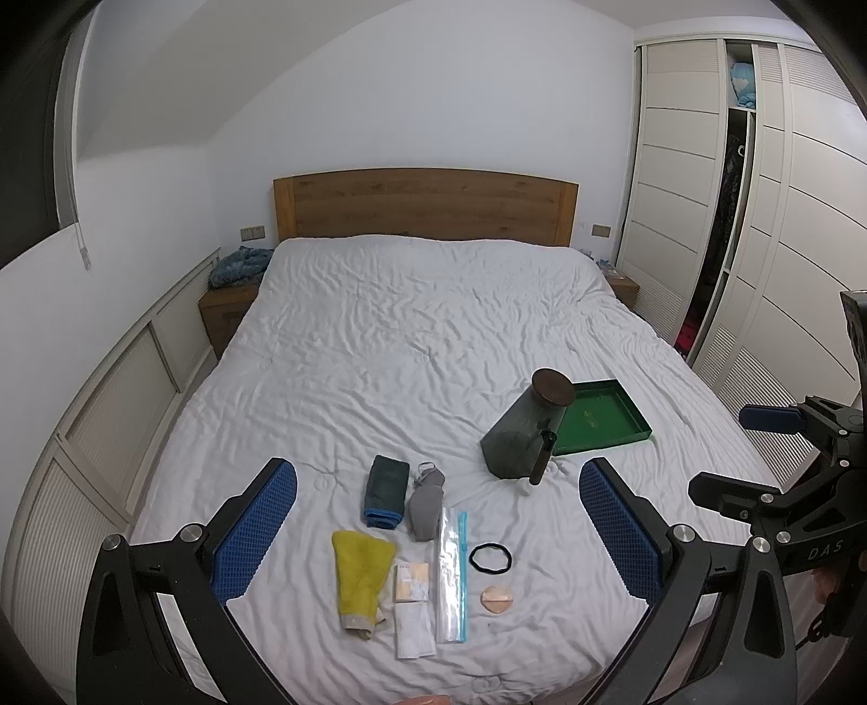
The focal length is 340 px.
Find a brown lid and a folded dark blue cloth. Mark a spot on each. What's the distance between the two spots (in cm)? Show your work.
Brown lid: at (552, 388), depth ~ 60.0 cm
Folded dark blue cloth: at (386, 491), depth ~ 58.1 cm
Gap in the image plane ~ 36.2 cm
Depth gap = 60.0 - 58.1 = 1.9 cm
Distance = sqrt(gap in the image plane**2 + depth gap**2) = sqrt(36.2**2 + 1.9**2) = 36.2 cm
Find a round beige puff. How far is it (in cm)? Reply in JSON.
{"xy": [497, 598], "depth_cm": 46.9}
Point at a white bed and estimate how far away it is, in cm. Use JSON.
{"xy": [423, 336], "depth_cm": 111.0}
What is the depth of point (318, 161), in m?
1.629
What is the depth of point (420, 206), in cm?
184.5
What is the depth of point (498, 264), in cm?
159.1
